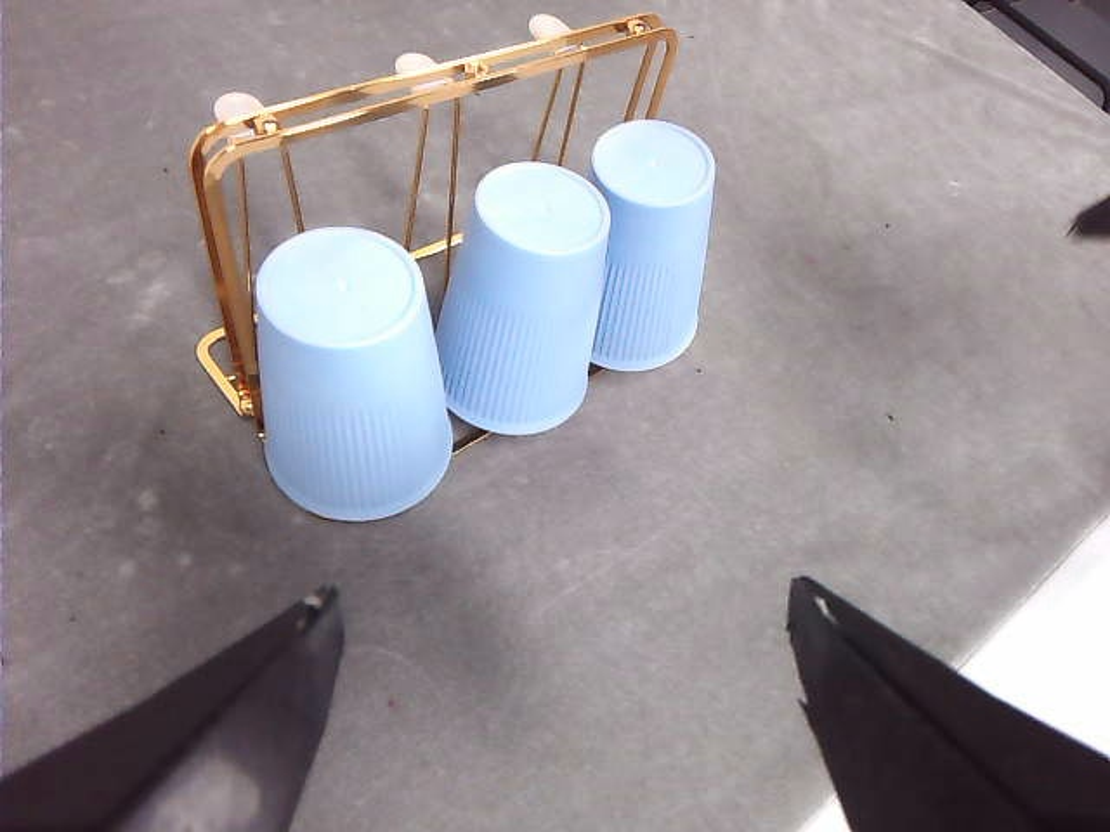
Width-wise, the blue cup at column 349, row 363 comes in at 6.8cm.
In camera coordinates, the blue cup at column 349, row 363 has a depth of 27.6cm.
